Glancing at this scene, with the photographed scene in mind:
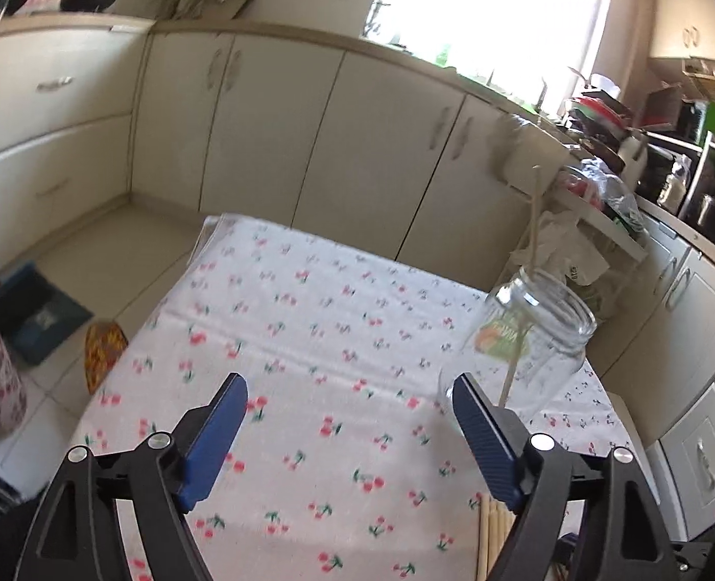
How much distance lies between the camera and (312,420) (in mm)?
182

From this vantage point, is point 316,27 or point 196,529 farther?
point 316,27

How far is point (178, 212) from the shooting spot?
3.486ft

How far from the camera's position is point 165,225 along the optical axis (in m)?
1.021

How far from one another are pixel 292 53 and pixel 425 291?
0.848m

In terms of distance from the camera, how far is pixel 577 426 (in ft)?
0.818

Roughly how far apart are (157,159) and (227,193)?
0.344 metres

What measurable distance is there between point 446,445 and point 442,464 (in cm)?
1.7

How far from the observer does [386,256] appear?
1.071 meters

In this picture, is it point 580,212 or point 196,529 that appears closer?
point 196,529

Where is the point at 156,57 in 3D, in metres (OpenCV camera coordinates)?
(-0.713, -0.844, 0.719)

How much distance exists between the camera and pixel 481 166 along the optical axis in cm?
85.5

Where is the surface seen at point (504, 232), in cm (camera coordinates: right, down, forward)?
(48.3, -19.1, 94.4)

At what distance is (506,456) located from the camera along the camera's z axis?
0.067 meters

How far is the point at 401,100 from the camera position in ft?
2.594

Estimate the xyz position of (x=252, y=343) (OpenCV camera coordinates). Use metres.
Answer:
(-0.075, 0.038, 0.213)

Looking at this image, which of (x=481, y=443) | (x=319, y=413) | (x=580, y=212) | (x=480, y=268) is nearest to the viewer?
(x=481, y=443)

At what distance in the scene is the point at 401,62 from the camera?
2.384 ft

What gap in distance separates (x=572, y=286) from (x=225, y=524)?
0.948 meters

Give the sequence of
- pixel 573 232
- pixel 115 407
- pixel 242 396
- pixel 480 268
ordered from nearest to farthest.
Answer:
pixel 242 396 < pixel 115 407 < pixel 573 232 < pixel 480 268

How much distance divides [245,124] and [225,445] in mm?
1027

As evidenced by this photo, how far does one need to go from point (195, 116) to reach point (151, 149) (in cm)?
24.5

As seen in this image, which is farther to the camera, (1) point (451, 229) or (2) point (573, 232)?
(1) point (451, 229)
